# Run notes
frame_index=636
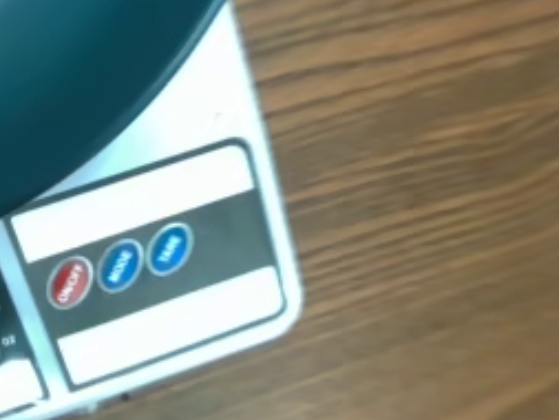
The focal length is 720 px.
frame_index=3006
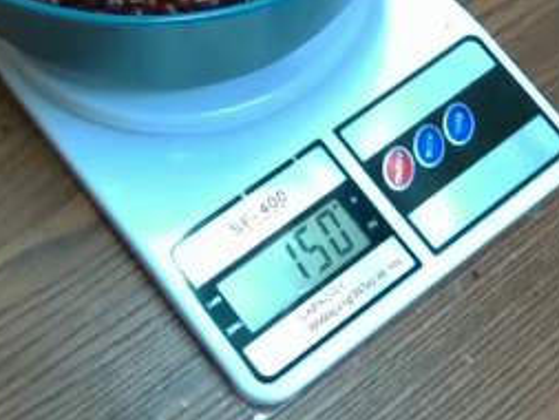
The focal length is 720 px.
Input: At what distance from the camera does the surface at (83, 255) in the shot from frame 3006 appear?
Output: 25.1 centimetres
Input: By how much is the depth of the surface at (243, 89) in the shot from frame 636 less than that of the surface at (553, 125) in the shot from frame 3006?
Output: 7.7 centimetres
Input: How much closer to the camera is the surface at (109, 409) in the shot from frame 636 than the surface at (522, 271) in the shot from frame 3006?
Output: 5.0 centimetres
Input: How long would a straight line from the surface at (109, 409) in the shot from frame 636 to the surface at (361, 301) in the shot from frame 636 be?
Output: 8.7 centimetres
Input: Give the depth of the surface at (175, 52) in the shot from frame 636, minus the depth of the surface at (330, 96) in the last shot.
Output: -15.0 centimetres
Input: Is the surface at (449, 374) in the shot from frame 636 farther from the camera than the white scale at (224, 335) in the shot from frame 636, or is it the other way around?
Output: the surface at (449, 374) in the shot from frame 636
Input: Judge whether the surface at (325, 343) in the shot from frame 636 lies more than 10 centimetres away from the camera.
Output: yes
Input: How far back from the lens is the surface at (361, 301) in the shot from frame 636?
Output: 23.5 centimetres
